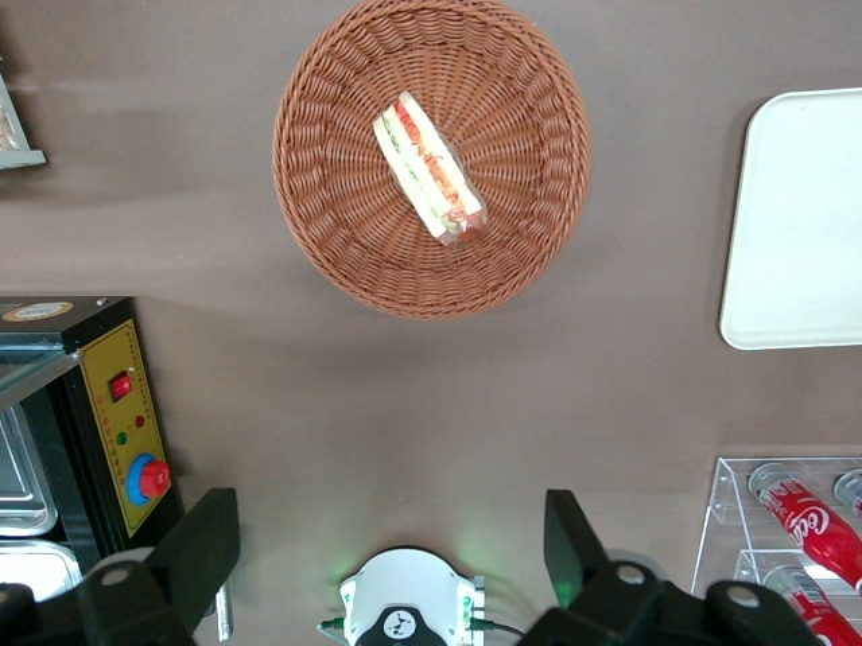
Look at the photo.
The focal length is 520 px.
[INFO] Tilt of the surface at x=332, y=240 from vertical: 31°
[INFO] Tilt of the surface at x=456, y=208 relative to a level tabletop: 30°
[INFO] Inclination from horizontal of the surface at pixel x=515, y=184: 3°
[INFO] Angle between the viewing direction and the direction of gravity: 21°
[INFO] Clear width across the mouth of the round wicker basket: 27.4 cm
